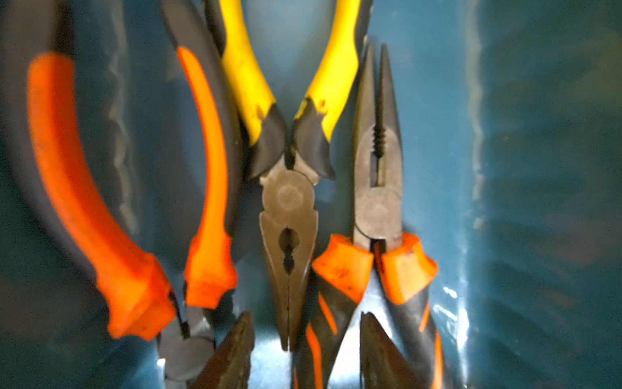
Which is the closer of the two, the point at (65, 272) or the point at (461, 189)?

The point at (65, 272)

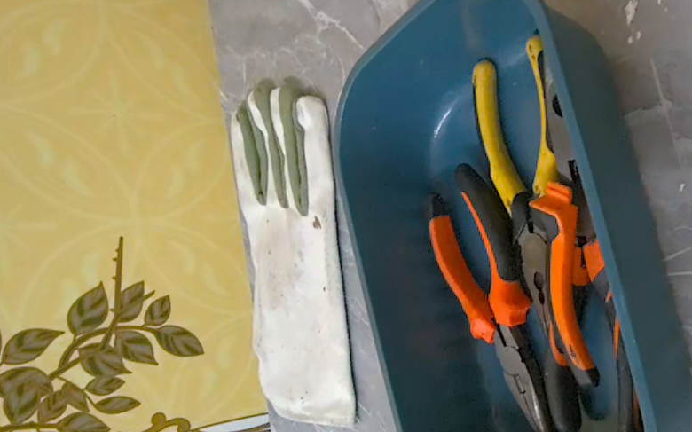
Which is the closer of the two, the point at (76, 160) or the point at (652, 49)?

The point at (652, 49)

